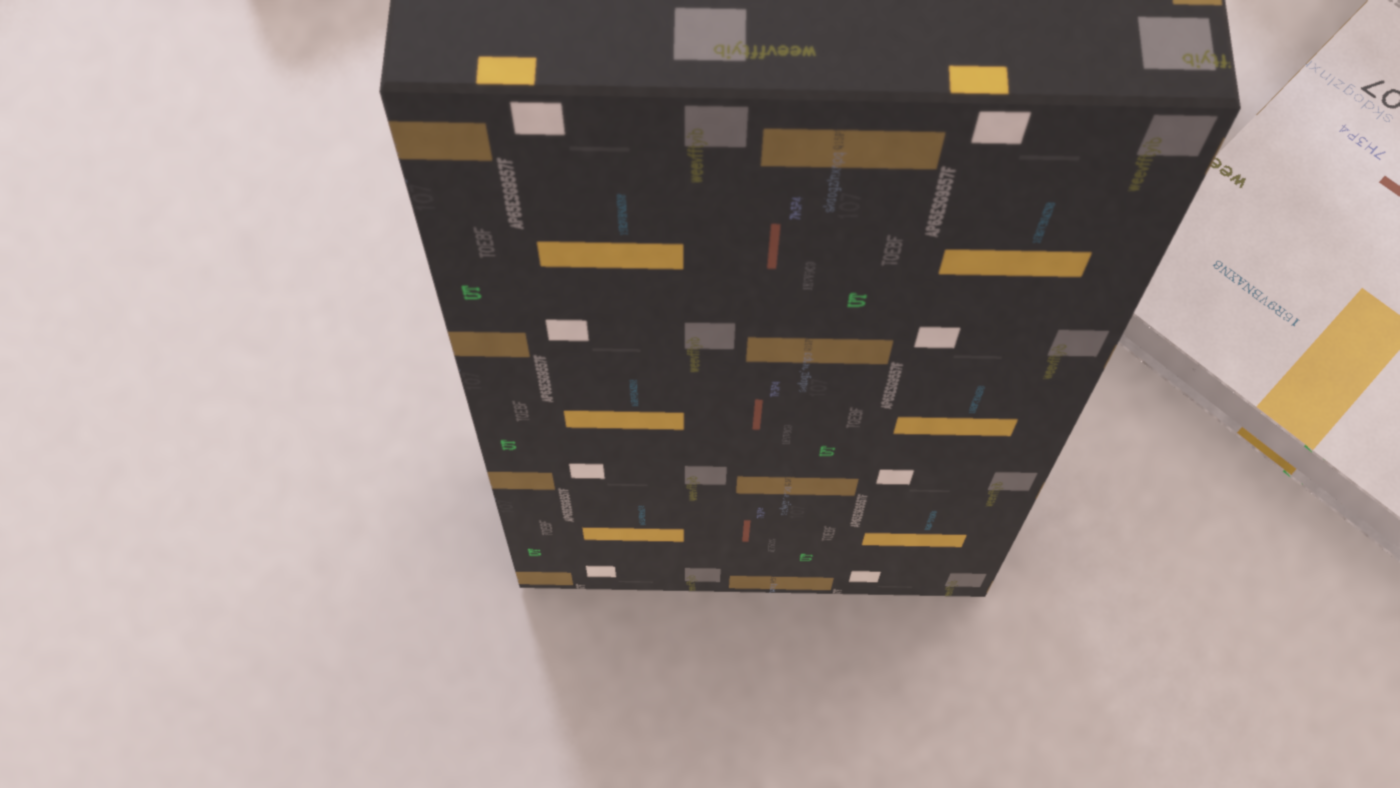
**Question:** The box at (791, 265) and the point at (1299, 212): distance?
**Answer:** About 19 cm.

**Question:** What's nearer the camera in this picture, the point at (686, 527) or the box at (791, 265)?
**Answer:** The box at (791, 265).

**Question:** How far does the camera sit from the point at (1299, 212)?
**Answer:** About 36 cm.

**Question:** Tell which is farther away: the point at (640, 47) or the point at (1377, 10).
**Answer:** The point at (1377, 10).

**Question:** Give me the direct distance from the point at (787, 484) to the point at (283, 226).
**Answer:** About 15 cm.

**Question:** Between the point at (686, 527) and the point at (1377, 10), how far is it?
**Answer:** About 21 cm.

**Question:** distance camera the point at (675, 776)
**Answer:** About 32 cm.

